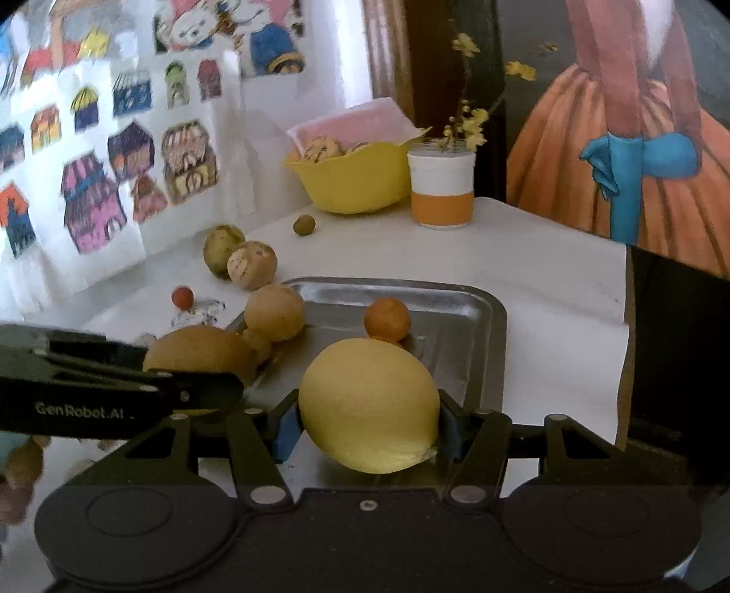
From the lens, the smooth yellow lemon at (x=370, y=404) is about 0.109 meters away.
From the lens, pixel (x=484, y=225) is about 0.406 meters away.
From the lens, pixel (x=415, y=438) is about 0.109 meters away.
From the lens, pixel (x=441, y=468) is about 0.141 meters away.
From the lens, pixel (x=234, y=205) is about 0.443 meters away.
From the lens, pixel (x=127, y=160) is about 0.290 meters away.
